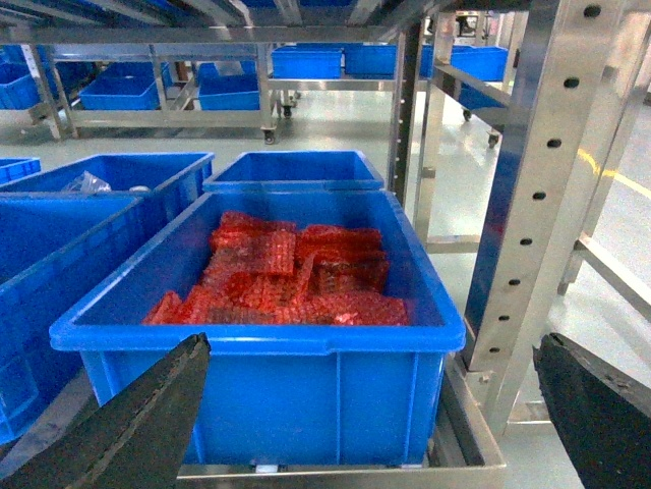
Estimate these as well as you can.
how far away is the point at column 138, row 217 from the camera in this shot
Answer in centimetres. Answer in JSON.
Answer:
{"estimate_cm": 73.2}
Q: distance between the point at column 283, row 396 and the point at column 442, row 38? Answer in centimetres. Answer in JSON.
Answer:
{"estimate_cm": 86.5}
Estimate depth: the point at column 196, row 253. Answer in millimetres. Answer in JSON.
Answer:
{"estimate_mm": 656}
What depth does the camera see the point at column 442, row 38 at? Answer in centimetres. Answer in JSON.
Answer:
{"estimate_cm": 90.6}
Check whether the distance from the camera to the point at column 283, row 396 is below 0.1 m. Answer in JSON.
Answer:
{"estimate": false}
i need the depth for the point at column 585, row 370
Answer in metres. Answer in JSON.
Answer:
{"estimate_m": 0.085}
